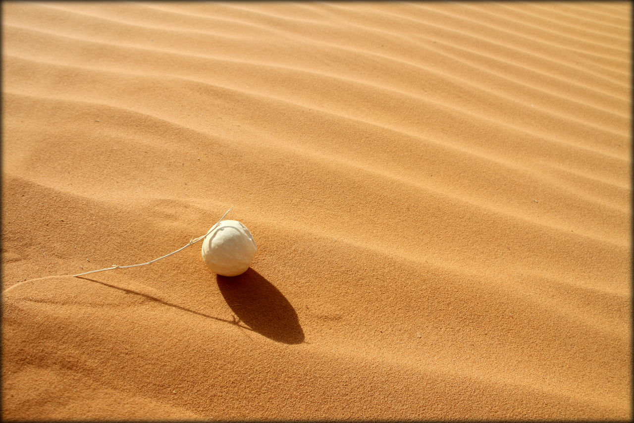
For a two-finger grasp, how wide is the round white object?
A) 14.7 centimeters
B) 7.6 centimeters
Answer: B) 7.6 centimeters
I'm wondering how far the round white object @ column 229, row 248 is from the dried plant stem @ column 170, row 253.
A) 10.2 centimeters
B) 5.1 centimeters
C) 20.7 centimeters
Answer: A) 10.2 centimeters
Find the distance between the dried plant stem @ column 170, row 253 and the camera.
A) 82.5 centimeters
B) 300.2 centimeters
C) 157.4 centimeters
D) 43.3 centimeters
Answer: A) 82.5 centimeters
